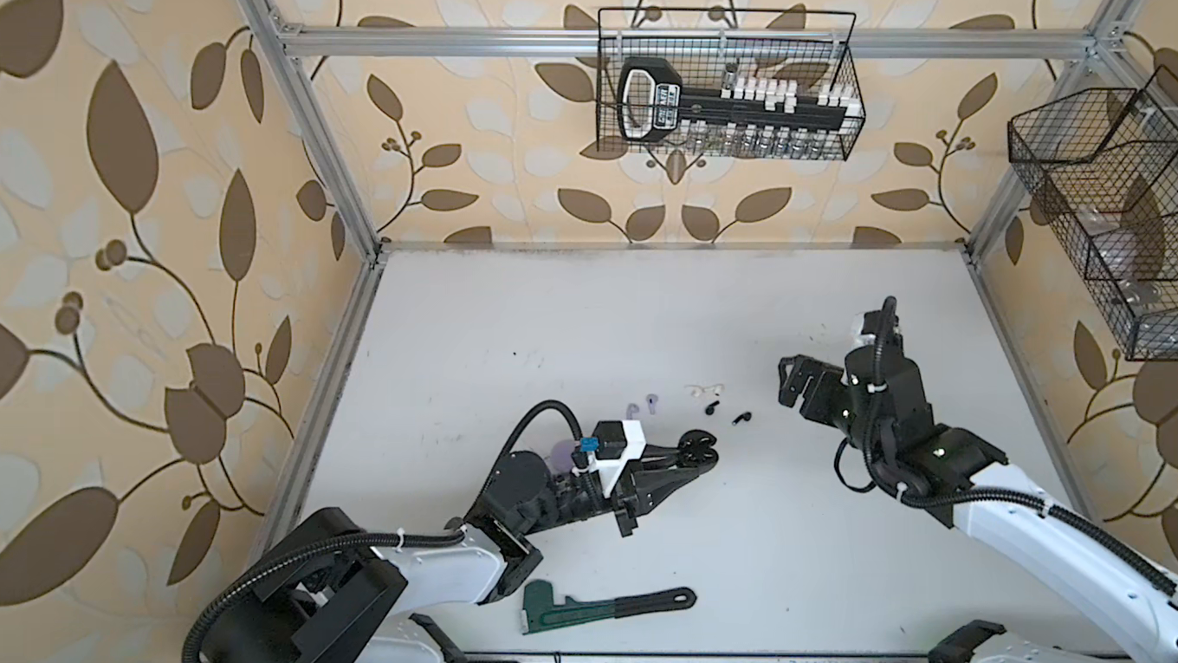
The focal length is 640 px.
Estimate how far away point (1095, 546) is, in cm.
48.1
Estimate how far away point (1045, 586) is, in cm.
50.5
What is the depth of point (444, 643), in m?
0.67
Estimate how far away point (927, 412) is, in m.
0.62
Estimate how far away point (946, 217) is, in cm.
121.1
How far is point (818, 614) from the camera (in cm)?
82.3
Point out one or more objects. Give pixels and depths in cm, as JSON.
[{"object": "side wire basket", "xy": [1150, 204], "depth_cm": 81.2}, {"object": "green pipe wrench", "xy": [541, 611], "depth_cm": 80.1}]
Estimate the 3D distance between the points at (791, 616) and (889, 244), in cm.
74.7
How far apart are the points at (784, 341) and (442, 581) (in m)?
0.70
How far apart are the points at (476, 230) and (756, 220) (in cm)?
54.1
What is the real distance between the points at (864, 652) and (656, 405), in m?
0.43
